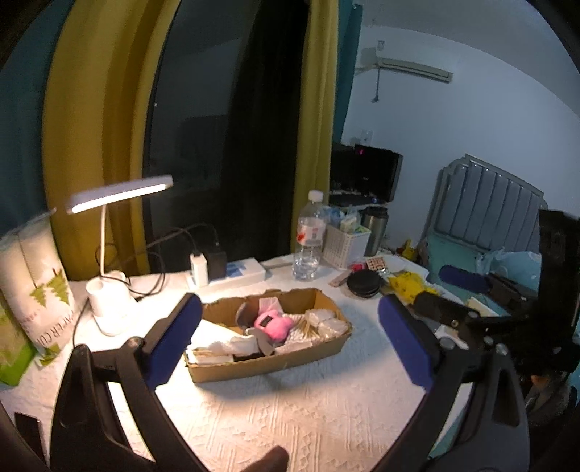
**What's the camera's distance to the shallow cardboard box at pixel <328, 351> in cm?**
32.5 centimetres.

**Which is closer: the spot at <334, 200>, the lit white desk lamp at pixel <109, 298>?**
The lit white desk lamp at pixel <109, 298>.

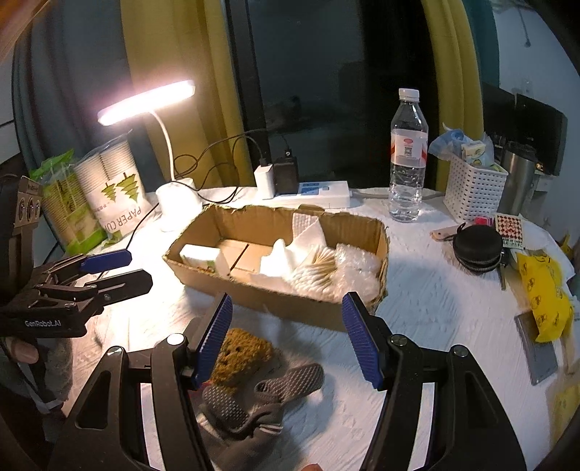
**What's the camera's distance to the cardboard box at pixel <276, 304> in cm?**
21.6 centimetres.

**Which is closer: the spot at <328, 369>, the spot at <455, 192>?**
The spot at <328, 369>.

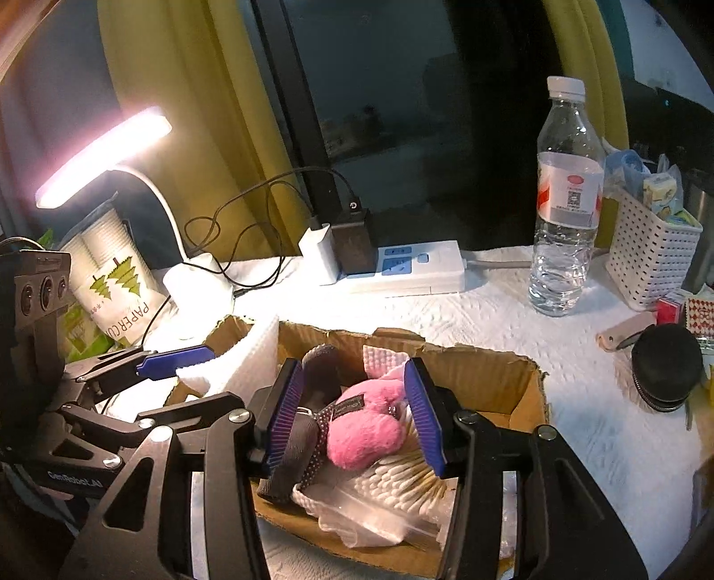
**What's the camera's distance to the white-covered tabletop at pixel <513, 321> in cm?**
23.8 centimetres.

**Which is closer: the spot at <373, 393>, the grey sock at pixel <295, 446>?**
The grey sock at pixel <295, 446>.

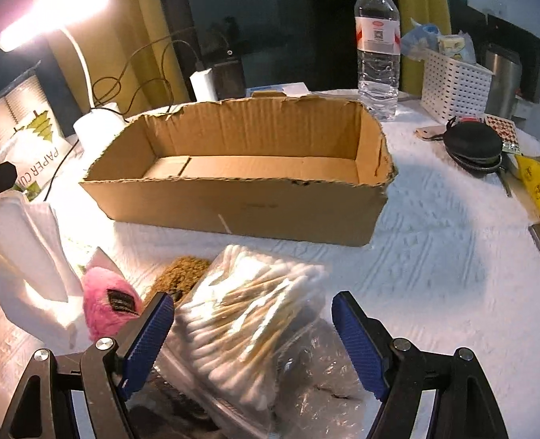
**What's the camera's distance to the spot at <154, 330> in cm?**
8.4 centimetres.

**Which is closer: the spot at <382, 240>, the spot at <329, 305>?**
The spot at <329, 305>.

